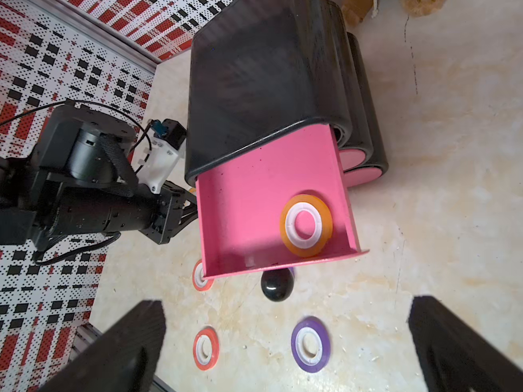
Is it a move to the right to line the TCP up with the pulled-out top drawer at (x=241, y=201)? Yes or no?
no
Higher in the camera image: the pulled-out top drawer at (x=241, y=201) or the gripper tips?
the pulled-out top drawer at (x=241, y=201)
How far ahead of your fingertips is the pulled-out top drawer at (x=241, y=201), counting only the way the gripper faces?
20.0 centimeters
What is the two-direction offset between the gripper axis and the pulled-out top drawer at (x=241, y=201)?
left: 5.0 centimeters, down: 8.5 centimeters
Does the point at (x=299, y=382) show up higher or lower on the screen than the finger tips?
lower
